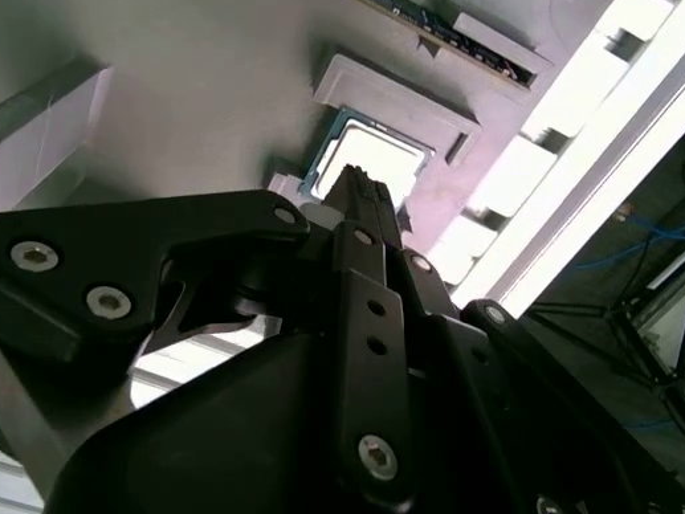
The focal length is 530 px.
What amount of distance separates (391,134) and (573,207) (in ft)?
0.301

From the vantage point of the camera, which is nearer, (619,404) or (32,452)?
(32,452)

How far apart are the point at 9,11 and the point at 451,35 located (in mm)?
146

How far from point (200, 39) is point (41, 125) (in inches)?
2.37

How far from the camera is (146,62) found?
0.177m

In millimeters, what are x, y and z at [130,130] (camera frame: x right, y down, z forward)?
(-79, -47, 191)

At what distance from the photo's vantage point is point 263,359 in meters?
0.082

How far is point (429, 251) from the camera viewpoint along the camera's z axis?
228 mm

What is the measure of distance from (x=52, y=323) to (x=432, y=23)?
138 mm

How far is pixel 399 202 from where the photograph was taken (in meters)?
0.195

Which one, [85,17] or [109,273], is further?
[85,17]

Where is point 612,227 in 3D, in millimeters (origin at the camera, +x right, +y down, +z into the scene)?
(624, -70, 1233)

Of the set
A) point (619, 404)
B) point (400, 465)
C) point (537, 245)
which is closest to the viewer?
point (400, 465)

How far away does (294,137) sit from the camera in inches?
7.62

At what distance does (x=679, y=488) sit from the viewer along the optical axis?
90 millimetres

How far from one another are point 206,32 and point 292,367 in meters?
0.135

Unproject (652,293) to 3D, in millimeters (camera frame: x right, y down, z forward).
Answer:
(705, 82, 1221)

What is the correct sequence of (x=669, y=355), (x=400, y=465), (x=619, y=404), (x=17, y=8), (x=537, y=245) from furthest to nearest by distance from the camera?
(x=619, y=404) > (x=669, y=355) > (x=537, y=245) > (x=17, y=8) > (x=400, y=465)

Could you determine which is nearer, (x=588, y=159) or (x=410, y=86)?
(x=410, y=86)

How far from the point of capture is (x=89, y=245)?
0.080 metres

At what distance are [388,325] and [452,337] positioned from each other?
0.013 m

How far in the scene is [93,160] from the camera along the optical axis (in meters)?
0.197

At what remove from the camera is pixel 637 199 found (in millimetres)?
1195
